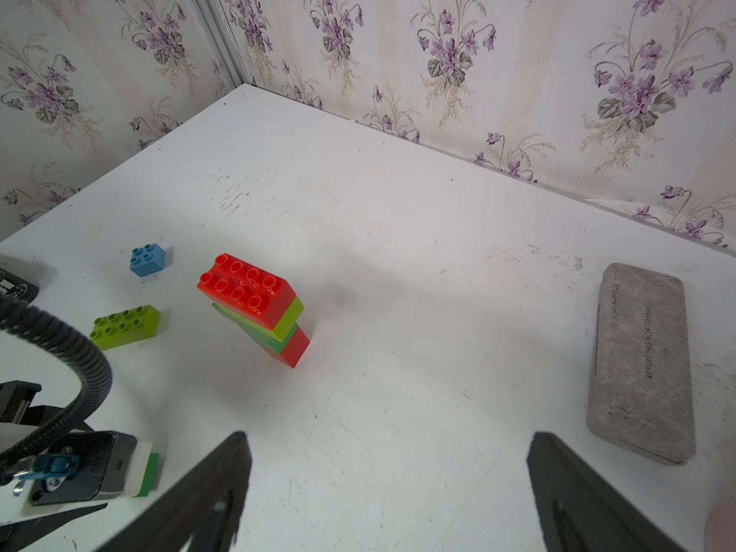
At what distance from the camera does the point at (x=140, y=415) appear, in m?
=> 0.338 metres
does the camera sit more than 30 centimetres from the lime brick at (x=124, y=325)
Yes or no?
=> Yes
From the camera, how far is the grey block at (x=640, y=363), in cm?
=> 25.3 centimetres
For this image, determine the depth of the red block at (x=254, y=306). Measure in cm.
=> 21.7 centimetres
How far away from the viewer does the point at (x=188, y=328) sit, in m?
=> 0.386 metres
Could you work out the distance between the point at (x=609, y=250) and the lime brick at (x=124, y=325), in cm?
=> 57.8 centimetres
